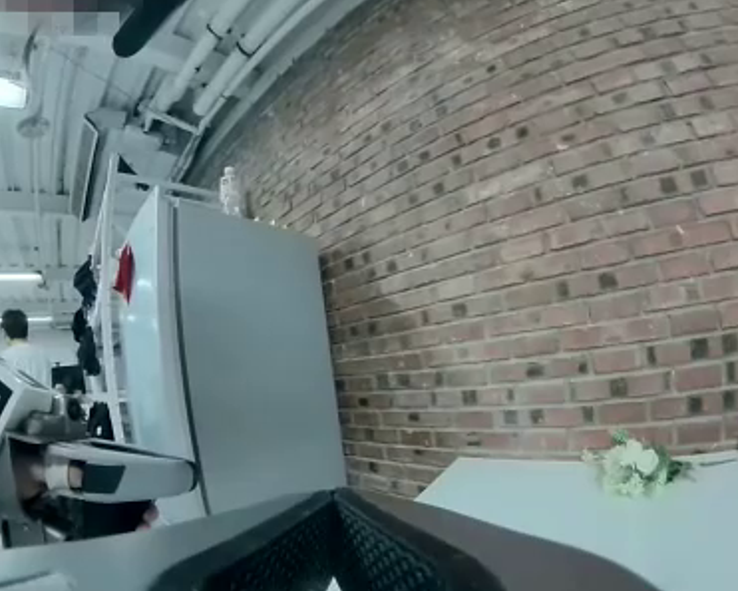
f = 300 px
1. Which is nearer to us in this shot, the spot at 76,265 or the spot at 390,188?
the spot at 390,188
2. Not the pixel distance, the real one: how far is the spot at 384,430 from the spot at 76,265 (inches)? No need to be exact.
174 inches
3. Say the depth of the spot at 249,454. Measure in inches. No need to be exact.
25 inches
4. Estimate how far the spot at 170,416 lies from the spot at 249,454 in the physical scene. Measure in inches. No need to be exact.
9 inches
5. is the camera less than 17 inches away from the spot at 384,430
no
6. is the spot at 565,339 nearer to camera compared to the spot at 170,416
no
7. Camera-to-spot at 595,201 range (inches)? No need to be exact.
24 inches
